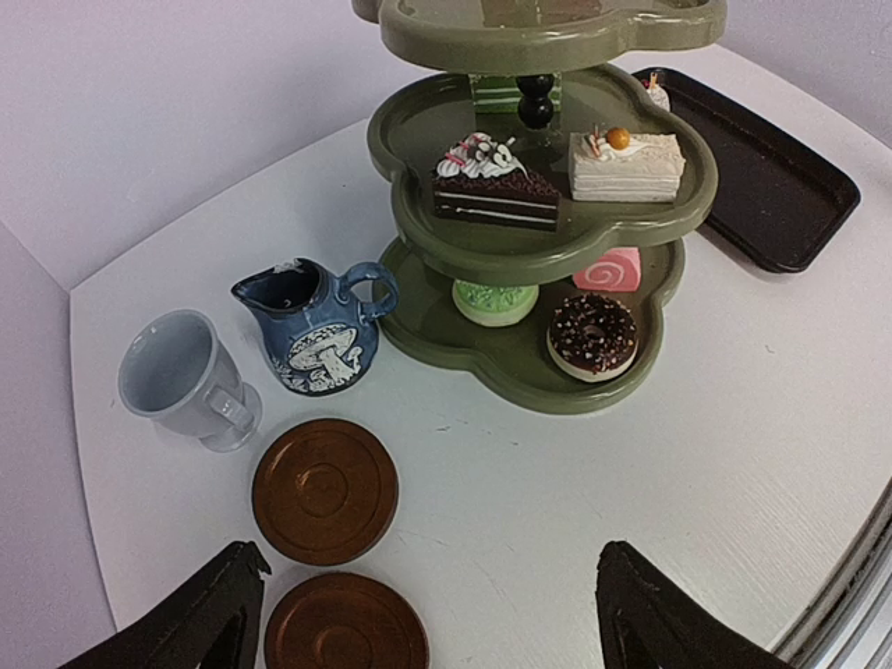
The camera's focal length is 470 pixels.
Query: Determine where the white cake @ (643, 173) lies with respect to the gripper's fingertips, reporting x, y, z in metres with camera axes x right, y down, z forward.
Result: (0.117, -0.138, 0.145)
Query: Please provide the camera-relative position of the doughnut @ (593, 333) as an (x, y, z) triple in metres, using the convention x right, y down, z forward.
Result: (0.115, 0.005, 0.330)
